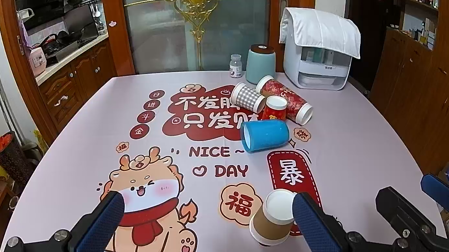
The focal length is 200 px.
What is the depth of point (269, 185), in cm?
38.6
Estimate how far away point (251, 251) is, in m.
0.29
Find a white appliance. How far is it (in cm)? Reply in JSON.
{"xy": [321, 41], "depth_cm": 53.6}
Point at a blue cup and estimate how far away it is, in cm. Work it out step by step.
Pixel: (260, 135)
Opposite edges: (262, 120), (267, 149)
Size in the image = √((267 − 262)² + (149 − 120)²) = 29 px
Real size ≈ 6.6 cm
Distance from the camera = focal length × real size / size in the image = 200 × 6.6 / 29 = 45.5 cm
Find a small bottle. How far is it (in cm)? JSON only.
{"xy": [235, 65], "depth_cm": 73.8}
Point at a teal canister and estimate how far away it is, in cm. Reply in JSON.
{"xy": [260, 57], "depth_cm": 64.1}
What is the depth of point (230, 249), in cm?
29.3
